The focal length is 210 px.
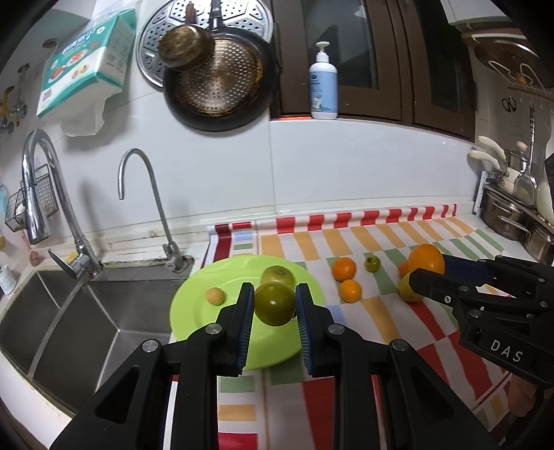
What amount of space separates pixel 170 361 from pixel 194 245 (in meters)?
0.433

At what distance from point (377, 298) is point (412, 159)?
38.2cm

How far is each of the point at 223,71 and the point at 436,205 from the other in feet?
2.076

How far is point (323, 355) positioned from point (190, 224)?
18.07 inches

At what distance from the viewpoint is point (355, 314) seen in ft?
0.889

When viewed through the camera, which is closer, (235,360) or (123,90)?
(235,360)

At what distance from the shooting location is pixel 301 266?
0.379 meters

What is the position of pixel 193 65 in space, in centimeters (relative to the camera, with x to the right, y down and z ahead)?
(-14.1, -29.5, 26.3)

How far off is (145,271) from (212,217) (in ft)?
0.659

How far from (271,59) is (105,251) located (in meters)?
0.628

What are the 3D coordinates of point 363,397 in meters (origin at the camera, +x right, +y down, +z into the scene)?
(0.024, 0.045, 0.042)

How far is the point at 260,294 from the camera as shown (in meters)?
0.123

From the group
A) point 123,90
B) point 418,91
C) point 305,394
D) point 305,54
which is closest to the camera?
point 305,394

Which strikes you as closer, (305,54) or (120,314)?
(120,314)

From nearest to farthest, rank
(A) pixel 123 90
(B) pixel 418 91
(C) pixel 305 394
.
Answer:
(C) pixel 305 394 → (A) pixel 123 90 → (B) pixel 418 91

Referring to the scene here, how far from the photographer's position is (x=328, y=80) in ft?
1.135

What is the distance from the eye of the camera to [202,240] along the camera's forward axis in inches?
18.89

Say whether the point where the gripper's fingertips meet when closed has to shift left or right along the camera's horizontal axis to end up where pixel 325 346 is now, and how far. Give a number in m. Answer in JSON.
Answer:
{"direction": "right", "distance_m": 0.019}

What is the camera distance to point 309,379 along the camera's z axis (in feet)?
0.641

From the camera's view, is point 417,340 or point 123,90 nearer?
point 417,340

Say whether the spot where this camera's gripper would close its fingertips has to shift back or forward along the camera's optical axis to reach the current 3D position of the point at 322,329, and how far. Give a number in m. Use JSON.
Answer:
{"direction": "back", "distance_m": 0.053}

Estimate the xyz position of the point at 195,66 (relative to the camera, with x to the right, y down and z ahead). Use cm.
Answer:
(-13.9, -29.6, 26.7)

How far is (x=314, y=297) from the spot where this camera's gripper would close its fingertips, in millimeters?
173

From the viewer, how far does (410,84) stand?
1.282 feet

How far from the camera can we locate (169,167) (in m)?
0.405

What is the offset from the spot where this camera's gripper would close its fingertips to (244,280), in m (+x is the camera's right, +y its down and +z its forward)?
(-0.049, 0.040, 0.215)

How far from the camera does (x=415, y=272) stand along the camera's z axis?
0.403 feet
